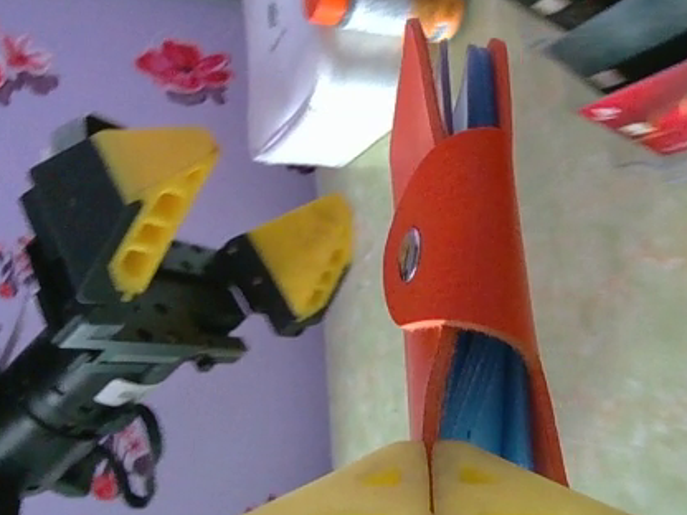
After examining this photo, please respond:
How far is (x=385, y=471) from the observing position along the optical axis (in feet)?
0.271

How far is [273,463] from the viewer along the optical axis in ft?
2.645

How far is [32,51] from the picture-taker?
2.580 ft

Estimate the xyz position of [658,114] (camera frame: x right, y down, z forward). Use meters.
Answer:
(0.129, -0.058, 0.247)

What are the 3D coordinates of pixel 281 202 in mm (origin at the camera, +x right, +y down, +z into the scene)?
(-79, -73, 857)

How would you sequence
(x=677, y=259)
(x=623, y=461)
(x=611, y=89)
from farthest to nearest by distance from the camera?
(x=623, y=461) > (x=677, y=259) > (x=611, y=89)

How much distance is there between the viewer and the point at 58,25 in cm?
80.0

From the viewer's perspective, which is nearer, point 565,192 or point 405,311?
point 405,311

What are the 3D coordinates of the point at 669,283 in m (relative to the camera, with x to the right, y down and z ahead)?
(0.151, 0.012, 0.283)

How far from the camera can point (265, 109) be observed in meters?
0.640

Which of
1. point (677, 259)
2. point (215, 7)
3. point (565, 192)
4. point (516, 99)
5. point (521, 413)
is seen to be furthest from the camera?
point (215, 7)

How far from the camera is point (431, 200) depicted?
114mm

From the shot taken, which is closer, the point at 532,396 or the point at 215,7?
the point at 532,396

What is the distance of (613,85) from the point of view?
25.5 cm

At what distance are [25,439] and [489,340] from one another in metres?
0.248

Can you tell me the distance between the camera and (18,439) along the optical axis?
28.8 cm

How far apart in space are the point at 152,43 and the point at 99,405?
0.650 m

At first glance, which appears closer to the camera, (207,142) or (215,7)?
(207,142)

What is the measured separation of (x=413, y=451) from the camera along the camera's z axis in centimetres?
8.7

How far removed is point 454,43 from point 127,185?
1.028ft

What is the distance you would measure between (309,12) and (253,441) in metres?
0.539

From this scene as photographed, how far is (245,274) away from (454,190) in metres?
0.228

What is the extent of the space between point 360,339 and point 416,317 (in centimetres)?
54.8
